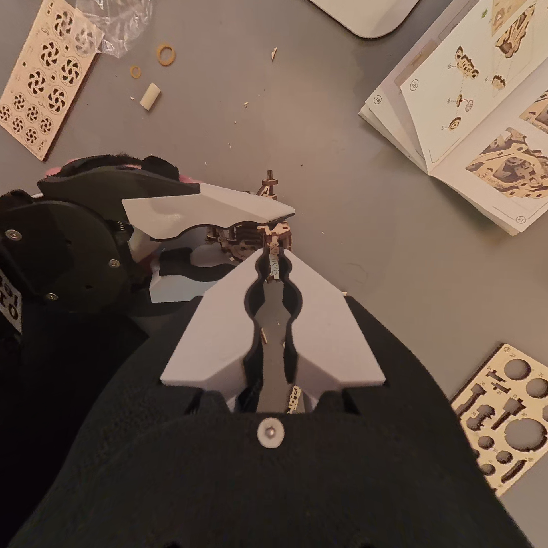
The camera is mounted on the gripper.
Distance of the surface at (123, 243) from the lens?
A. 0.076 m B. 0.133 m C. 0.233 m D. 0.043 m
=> B
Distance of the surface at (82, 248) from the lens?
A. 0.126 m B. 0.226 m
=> A
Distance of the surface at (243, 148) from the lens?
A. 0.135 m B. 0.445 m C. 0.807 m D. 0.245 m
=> D
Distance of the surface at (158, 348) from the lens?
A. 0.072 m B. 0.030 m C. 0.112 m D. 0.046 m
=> A
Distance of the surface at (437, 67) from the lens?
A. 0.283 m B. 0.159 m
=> B
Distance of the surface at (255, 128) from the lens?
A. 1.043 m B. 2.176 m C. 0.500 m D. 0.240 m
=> D
